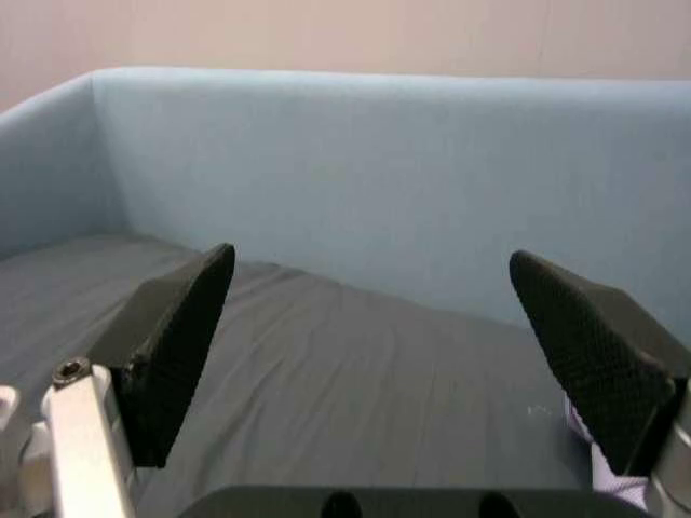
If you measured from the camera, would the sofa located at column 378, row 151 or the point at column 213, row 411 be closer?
point at column 213, row 411

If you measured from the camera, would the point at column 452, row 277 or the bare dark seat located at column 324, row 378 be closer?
bare dark seat located at column 324, row 378

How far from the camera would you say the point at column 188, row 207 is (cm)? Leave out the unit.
82.4

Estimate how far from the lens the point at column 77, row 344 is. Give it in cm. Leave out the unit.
49.8

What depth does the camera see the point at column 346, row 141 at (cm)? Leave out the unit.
63.8

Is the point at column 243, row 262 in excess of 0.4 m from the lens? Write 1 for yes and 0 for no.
1

